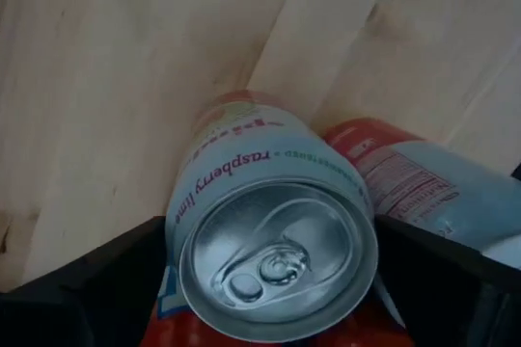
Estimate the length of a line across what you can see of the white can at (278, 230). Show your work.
Actual span ~ 6.6 cm
Edges: (173, 193), (376, 266)
Span in the image = sqrt((376 - 173)**2 + (266 - 193)**2) = 216 px
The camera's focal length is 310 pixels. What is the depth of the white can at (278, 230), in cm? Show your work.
Depth = focal length * actual span / span in the image = 310 * 6.6 / 216 = 9.5 cm
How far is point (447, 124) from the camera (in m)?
0.206
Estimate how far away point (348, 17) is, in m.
0.177
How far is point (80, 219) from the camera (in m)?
0.213
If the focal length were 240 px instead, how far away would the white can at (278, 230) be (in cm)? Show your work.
Depth = focal length * actual span / span in the image = 240 * 6.6 / 216 = 7.3 cm
